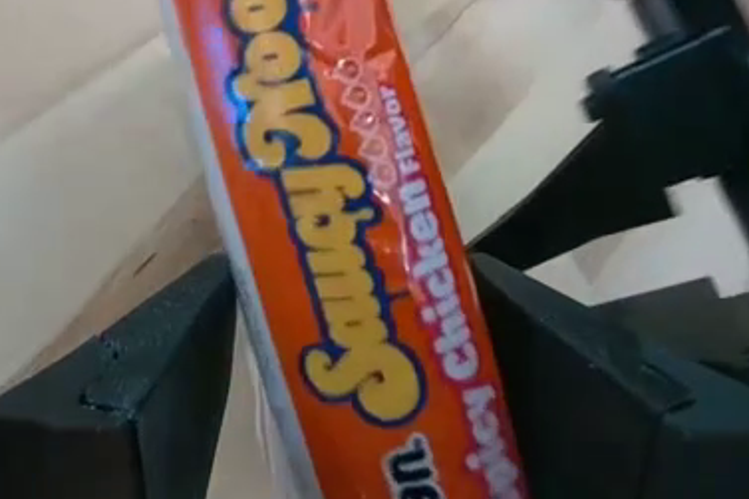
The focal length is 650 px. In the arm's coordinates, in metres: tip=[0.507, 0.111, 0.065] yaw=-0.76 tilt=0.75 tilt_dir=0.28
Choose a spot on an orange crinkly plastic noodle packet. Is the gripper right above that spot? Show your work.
Orange crinkly plastic noodle packet: at (316, 183)
Going straight down, the gripper lands at: (224, 305)
Offset right in the picture ≈ -0.022 m, after correcting for the viewing angle (in raw pixels, the point is right of the landing spot)
Offset up in the picture ≈ 0.008 m
Picture right, in the arm's axes = (cos(yaw), sin(yaw)) = (cos(-0.76), sin(-0.76)) = (0.725, -0.689)
Picture up, in the arm's axes = (-sin(yaw), cos(yaw)) = (0.689, 0.725)
Move = offset right × picture right + offset up × picture up = -0.022 × (0.725, -0.689) + 0.008 × (0.689, 0.725) = (-0.010, 0.021) m
Target = tip + move = (0.507, 0.111) + (-0.010, 0.021) = (0.497, 0.132) m
Length of the move = √((-0.010)² + 0.021²) = 0.023 m
Lined up (within 0.02 m)? 0.023 ≥ 0.02, so no
